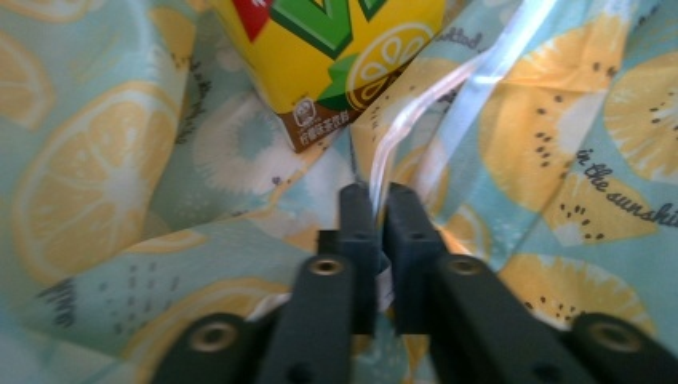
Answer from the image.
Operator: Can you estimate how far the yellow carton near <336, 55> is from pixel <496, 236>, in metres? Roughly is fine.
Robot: 0.07 m
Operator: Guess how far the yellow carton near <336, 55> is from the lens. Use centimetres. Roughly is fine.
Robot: 10 cm
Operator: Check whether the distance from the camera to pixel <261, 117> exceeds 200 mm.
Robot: No
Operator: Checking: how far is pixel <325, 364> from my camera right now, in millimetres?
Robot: 48 mm
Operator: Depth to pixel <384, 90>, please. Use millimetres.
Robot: 119 mm
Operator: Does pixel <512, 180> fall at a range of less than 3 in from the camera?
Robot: No
